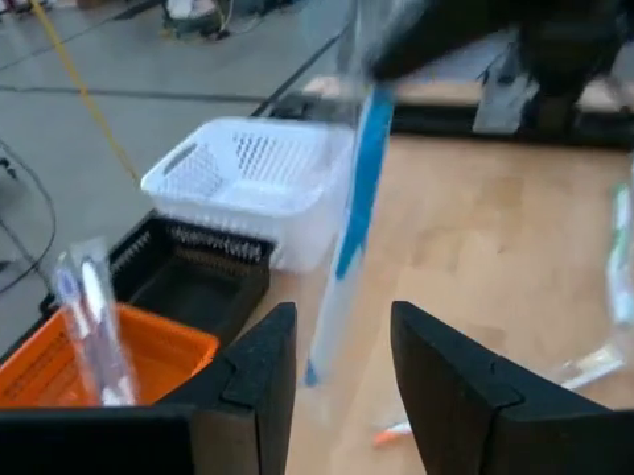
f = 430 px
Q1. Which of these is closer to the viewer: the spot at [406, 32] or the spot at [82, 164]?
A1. The spot at [406, 32]

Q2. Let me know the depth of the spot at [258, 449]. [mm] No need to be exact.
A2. 62 mm

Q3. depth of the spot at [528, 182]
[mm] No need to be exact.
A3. 474 mm

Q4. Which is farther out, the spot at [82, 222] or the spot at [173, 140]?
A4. The spot at [173, 140]

